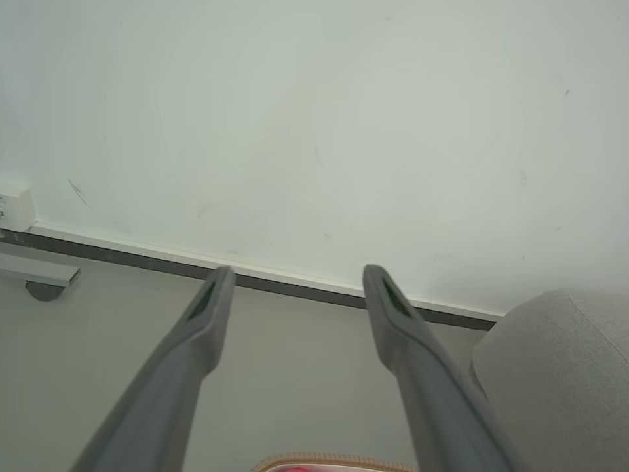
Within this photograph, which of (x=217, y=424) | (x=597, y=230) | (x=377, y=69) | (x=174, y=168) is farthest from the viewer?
(x=597, y=230)

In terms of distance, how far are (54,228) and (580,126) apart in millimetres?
1120

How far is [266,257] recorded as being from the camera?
0.766 metres

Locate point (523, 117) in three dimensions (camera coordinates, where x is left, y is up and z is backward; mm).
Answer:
(-391, 223, -624)

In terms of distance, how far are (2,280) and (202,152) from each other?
50.2 cm

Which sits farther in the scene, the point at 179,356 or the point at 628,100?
the point at 628,100

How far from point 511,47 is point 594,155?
0.300m

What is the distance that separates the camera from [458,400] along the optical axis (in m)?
0.065

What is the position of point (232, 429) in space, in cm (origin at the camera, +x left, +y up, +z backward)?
(13.6, -32.5, -50.8)

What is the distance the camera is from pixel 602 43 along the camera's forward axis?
1.851 feet

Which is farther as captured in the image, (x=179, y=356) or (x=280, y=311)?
(x=280, y=311)

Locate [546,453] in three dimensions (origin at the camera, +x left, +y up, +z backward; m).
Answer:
(-0.342, -0.320, -0.462)

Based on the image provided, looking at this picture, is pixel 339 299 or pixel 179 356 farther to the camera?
pixel 339 299

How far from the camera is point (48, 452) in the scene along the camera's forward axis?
39.9cm

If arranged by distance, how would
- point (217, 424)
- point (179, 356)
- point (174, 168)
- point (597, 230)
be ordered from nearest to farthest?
point (179, 356) < point (217, 424) < point (174, 168) < point (597, 230)

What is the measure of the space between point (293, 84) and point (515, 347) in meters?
0.604

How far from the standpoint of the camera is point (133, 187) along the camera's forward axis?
2.127ft

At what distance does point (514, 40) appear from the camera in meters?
0.556

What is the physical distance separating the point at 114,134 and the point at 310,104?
1.237ft

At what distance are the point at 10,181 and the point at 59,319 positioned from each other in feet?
1.040

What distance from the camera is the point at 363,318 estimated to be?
83.7 centimetres

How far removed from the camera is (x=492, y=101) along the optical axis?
0.607m

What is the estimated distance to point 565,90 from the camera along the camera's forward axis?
602mm
